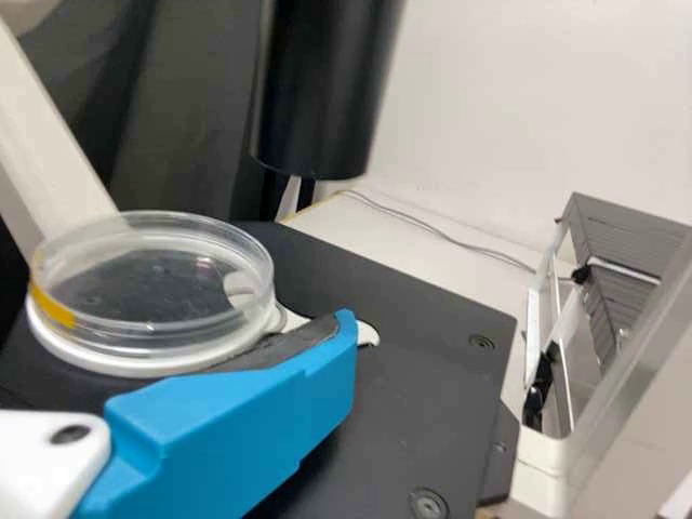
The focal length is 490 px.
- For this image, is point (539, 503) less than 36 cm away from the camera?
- yes
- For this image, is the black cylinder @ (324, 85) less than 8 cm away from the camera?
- no
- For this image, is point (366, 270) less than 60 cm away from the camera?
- yes
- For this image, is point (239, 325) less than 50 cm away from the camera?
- yes
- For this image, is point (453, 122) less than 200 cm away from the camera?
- yes
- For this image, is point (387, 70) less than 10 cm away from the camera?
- no
